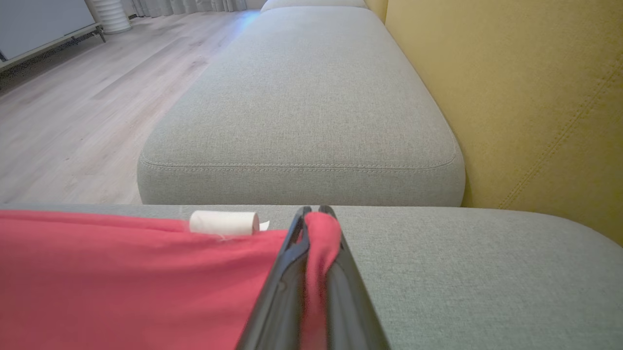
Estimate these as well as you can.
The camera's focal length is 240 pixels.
### How much greater is the camera distance to the point at (100, 38) than to the point at (494, 82)? Roughly is fine. Don't use digits.
seventy-four inches

### How much greater is the camera distance to the point at (252, 56) than to the point at (527, 128)? Roughly is fine. Don't use digits.
eleven inches

### How much greater is the camera distance to the point at (317, 48) than to the point at (471, 247)? Roughly is fine. Don't use digits.
fifteen inches

### What is the distance between the camera and the point at (572, 260)? Roughly is fine. Don't use digits.
eight inches

### From the point at (471, 247), how far is the point at (100, 38)? Roughly is fine. Don't use digits.
one hundred thirty-four inches

